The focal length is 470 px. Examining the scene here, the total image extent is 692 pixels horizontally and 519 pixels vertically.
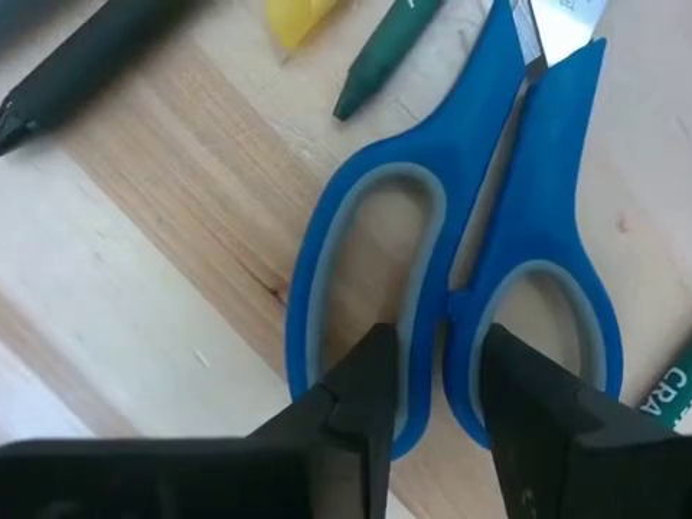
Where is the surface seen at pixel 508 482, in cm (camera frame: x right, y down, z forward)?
(2.8, 3.8, 7.8)

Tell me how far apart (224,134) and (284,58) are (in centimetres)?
1.8

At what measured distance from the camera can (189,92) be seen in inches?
3.57

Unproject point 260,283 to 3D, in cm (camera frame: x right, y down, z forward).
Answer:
(-1.7, 0.5, 9.6)

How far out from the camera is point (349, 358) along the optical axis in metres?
0.085

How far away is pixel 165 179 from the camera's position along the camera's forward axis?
0.306 feet

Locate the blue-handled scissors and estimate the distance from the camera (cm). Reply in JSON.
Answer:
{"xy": [558, 159], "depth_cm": 8.6}

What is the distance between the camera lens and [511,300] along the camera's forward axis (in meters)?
0.095

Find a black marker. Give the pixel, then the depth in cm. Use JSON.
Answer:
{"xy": [84, 65], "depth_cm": 8.7}

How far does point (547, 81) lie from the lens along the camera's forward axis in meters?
0.085

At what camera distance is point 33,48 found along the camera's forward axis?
9.0 cm

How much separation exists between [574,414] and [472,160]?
0.048 meters

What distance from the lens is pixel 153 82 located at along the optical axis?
0.091 meters

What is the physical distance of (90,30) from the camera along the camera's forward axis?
0.086 meters

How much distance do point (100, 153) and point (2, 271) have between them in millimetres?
31
